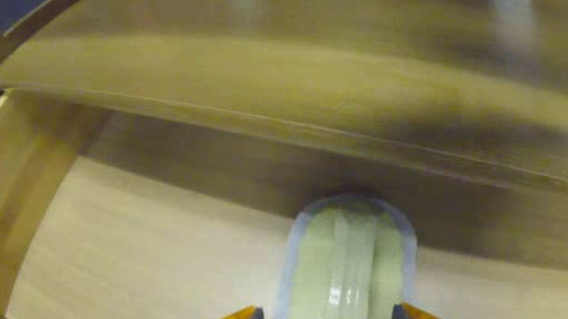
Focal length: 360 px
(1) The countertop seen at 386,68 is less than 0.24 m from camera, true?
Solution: yes
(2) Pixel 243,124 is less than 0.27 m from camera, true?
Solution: yes
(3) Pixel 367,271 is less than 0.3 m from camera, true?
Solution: yes
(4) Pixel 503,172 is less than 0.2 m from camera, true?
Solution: yes
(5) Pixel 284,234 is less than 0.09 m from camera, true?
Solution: no
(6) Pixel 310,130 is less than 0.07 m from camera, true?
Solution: no
